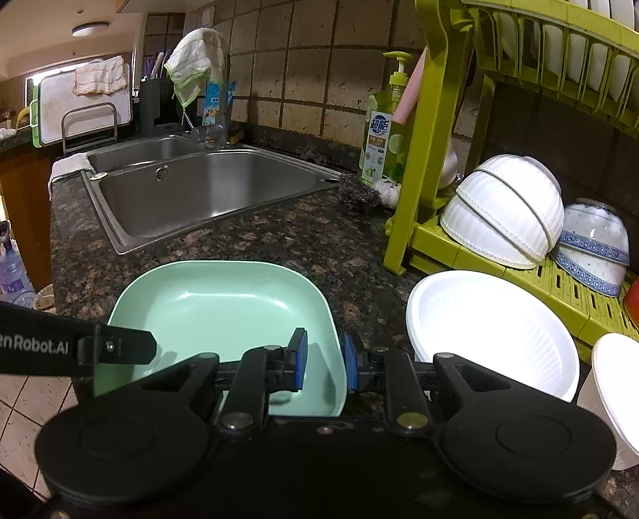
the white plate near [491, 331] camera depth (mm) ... 192
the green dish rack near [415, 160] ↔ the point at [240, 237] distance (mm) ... 211
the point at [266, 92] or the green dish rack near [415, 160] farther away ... point at [266, 92]
